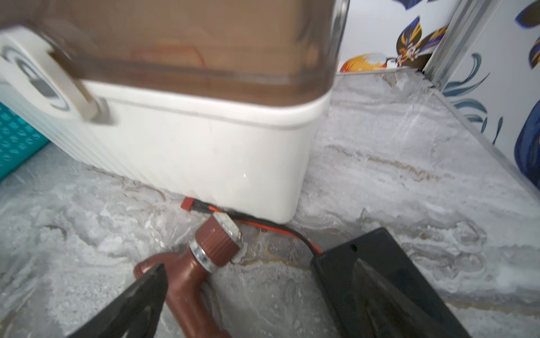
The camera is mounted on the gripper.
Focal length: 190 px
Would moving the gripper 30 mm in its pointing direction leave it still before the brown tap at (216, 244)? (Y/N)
Y

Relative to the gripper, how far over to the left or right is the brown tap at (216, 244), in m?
To line the gripper up with the brown tap at (216, 244), it needs to move 0.04 m to the left.

